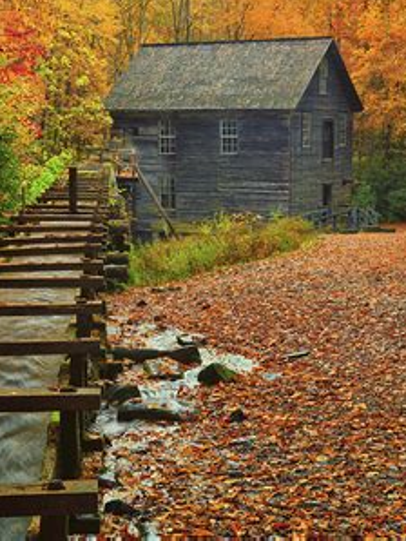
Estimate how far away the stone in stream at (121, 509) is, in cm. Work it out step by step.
Endpoints: (103, 507), (139, 511)
Physical size ~ 35.6 cm
Apparent size = sqrt((139 - 103)**2 + (511 - 507)**2) = 36 px
Focal length ~ 790 px
Depth = focal length * physical size / apparent size = 790 * 35.6 / 36 = 781.2 cm
